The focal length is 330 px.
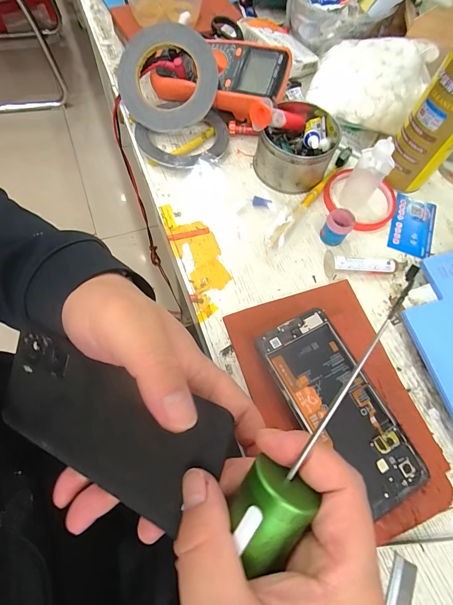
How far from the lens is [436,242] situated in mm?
405

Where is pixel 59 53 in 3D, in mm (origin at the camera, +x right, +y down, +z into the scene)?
(-922, -1371, 1796)

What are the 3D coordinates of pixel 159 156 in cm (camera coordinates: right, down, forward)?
(-8.5, -18.4, 41.1)

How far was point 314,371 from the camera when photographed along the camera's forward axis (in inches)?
11.20

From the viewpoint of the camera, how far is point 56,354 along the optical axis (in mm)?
213

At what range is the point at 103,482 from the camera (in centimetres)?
19.2

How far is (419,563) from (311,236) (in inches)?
12.81

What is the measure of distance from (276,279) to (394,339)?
0.142 m

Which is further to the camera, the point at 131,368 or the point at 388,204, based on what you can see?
the point at 388,204

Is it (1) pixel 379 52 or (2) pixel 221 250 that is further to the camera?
(1) pixel 379 52

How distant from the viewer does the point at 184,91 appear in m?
0.440

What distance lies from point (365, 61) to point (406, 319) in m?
0.354

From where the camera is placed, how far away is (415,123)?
0.363 m

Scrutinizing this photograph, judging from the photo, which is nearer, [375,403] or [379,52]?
[375,403]

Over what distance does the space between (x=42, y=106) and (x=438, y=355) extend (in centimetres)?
186.9

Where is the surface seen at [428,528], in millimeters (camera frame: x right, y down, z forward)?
(175, 195, 281)

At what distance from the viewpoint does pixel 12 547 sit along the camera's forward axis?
0.233 m

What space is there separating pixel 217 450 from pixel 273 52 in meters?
0.481

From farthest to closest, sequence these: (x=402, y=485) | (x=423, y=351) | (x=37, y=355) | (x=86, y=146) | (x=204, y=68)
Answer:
(x=86, y=146), (x=204, y=68), (x=423, y=351), (x=402, y=485), (x=37, y=355)

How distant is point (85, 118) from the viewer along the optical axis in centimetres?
149.4

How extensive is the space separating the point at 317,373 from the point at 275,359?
0.128ft

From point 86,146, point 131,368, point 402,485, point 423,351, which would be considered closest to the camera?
point 131,368

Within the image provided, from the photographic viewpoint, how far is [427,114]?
344 millimetres
